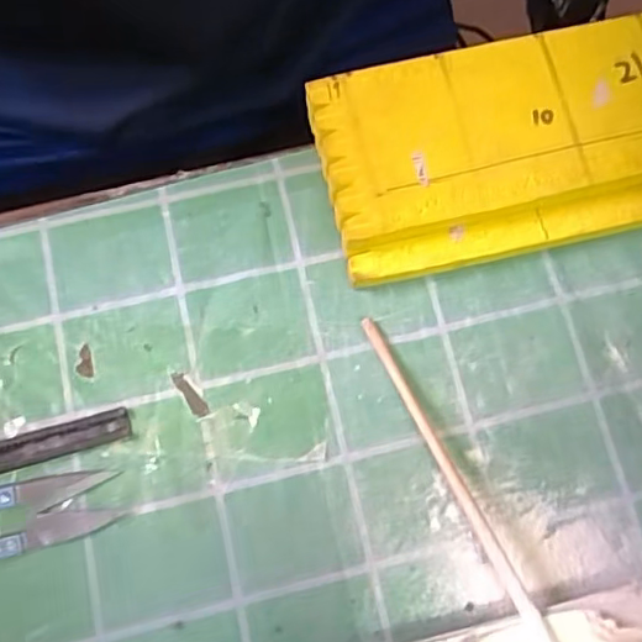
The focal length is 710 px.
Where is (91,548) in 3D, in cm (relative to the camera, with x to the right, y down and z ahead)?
(-8.1, 8.0, 25.6)

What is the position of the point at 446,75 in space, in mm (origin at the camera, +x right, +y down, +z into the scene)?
(48, -95, 271)

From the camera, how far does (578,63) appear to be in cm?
27.2

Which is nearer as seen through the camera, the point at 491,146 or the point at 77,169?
the point at 491,146

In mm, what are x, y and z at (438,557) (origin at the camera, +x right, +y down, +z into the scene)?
(42, 85, 258)

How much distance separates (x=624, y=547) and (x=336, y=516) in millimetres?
104

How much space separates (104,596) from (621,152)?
0.812 ft

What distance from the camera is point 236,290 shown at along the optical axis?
27.8 centimetres

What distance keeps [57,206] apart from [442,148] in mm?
154

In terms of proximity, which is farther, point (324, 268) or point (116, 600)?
point (324, 268)

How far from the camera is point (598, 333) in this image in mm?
274

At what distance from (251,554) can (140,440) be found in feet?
0.190

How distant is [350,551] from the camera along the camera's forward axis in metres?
0.257

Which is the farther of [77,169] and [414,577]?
[77,169]

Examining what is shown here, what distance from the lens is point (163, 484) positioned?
26.1cm

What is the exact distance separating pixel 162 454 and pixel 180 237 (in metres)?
0.084

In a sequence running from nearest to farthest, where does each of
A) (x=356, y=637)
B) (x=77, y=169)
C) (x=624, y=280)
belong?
1. (x=356, y=637)
2. (x=624, y=280)
3. (x=77, y=169)

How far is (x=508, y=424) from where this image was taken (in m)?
0.269

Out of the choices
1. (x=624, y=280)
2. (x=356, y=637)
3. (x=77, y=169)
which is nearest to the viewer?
(x=356, y=637)

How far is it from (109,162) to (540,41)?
22.9 cm

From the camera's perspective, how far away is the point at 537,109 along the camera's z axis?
10.60 inches

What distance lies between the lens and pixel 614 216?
0.891 ft

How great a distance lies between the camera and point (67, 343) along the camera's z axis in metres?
0.273
